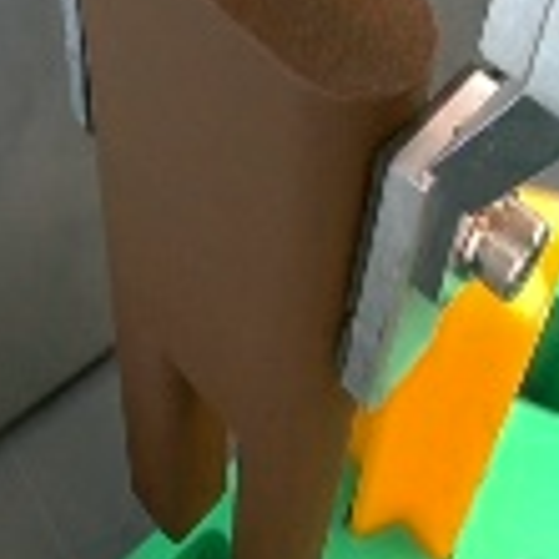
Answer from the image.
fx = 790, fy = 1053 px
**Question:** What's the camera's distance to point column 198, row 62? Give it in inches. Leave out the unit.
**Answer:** 5.0

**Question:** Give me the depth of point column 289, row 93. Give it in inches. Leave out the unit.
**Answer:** 4.5

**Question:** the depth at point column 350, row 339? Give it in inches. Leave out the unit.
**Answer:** 5.5

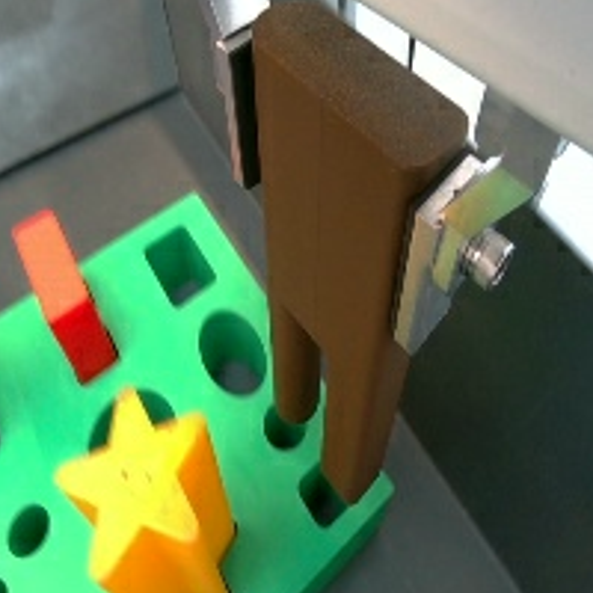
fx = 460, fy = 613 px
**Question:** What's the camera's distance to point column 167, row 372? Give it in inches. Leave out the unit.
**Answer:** 11.8

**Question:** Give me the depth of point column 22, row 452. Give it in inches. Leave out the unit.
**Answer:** 10.8

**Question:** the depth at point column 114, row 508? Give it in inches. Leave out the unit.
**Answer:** 6.3

